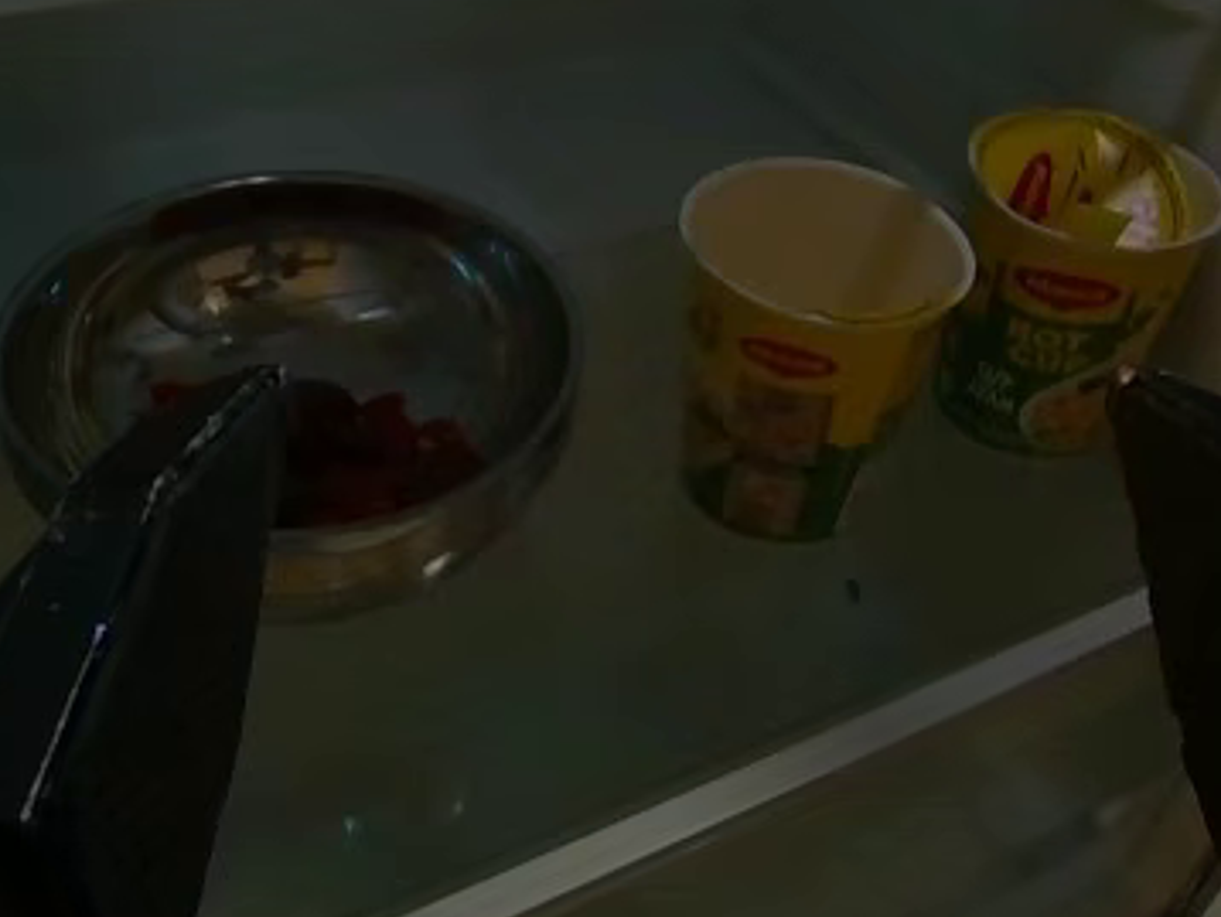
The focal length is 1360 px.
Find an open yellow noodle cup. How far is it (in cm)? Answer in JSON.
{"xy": [820, 332], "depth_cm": 37.5}
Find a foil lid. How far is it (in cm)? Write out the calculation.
Location: (1079, 182)
Endpoints: (980, 159), (1188, 194)
Span in the image = sqrt((1188 - 980)^2 + (194 - 159)^2) = 211 px
Actual span: about 6.9 cm
Depth = focal length * actual span / span in the image = 1360 * 6.9 / 211 = 44.5 cm
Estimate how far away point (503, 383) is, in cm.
41.9
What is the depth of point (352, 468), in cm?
40.5
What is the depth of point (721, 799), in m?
0.345
